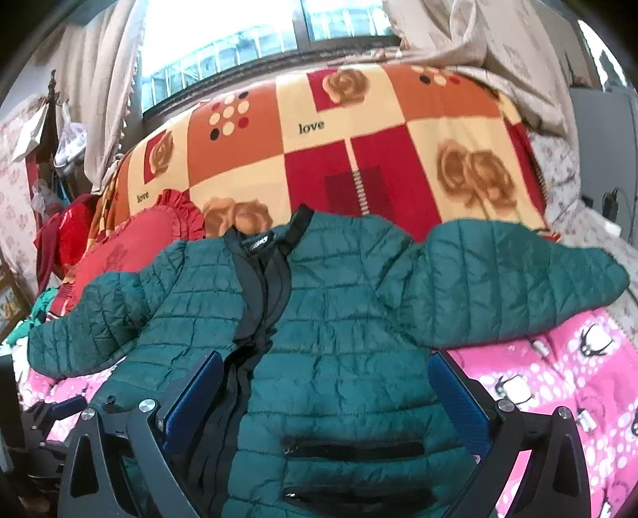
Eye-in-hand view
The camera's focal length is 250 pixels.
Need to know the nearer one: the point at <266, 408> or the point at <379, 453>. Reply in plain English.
The point at <379, 453> sits closer.
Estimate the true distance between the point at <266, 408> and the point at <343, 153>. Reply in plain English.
Around 45.5 centimeters.
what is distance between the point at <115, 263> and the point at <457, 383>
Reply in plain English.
roughly 63.6 centimeters
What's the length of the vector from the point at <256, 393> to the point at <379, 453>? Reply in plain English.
It comes to 13.7 centimeters.
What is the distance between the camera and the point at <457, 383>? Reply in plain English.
Its depth is about 8.1 centimeters.
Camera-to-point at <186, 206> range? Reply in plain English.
It's roughly 52.5 centimeters from the lens.
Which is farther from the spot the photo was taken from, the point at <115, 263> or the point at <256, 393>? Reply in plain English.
The point at <115, 263> is more distant.
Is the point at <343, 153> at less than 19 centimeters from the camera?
no
